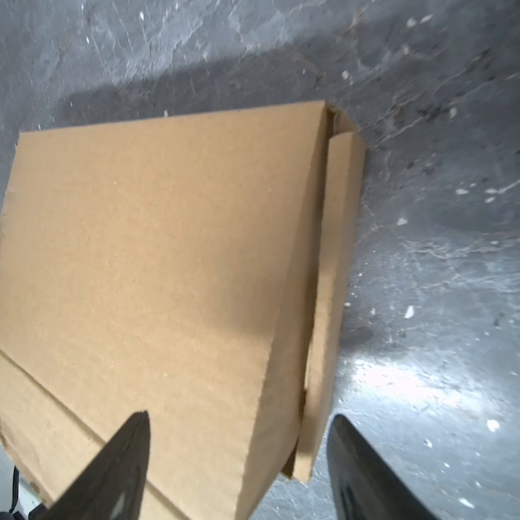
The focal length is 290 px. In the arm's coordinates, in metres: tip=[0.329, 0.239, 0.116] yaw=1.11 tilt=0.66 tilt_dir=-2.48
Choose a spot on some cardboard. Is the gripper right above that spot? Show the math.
Cardboard: pixel (171, 258)
Going straight down, the gripper lands at: (274, 383)
Gap right in the image ~ -0.059 m
Gap up in the image ~ 0.041 m
Image right, in the arm's axes = (cos(yaw), sin(yaw)) = (cos(1.11), sin(1.11)) = (0.445, 0.896)
Image up, in the arm's axes = (-sin(yaw), cos(yaw)) = (-0.896, 0.445)
Move = gap right * image right + gap up * image up = -0.059 * (0.445, 0.896) + 0.041 * (-0.896, 0.445) = (-0.063, -0.035) m
Target = tip + move = (0.329, 0.239) + (-0.063, -0.035) = (0.266, 0.204) m
Length of the move = sqrt((-0.063)**2 + (-0.035)**2) = 0.072 m
Lined up (within 0.02 m)? 0.072 >= 0.02, so no
